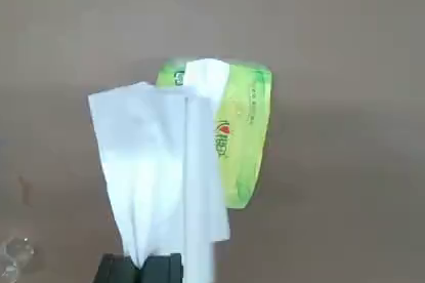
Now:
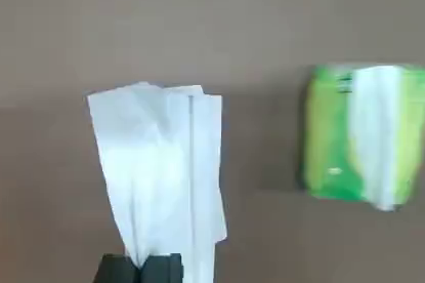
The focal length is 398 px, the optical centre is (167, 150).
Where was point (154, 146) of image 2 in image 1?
moved
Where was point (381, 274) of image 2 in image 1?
[232, 280]
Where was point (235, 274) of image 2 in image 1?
[83, 269]
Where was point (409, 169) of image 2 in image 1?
[243, 171]
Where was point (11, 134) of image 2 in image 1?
out of view
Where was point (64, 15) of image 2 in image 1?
out of view
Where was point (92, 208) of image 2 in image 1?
out of view
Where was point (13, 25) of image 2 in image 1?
out of view
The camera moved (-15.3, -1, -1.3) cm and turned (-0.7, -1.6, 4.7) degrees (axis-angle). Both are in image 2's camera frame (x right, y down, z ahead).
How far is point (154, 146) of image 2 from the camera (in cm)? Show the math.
Same point in image 1: it moved, so can't triangulate
Estimated depth ≈ 16.0 cm
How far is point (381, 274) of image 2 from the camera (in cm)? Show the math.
Same point in image 1: (232, 280)
Lens distortion: small
Without the rotation = (232, 280) rotated by (0.7, 1.6, -4.7) degrees = (253, 269)
Parallax in x = 253 − 381 = -128 px
Pixels from centre = 253 − 167 = 86 px
Depth = (focal length × move right − pixels from centre × move ahead) ÷ parallax = (398 × (-15.3) − 86 × (-1.3)) ÷ (-128) = (-6089.4 − (-111.8)) ÷ (-128) = -5977.6 ÷ (-128) = 46.7 cm
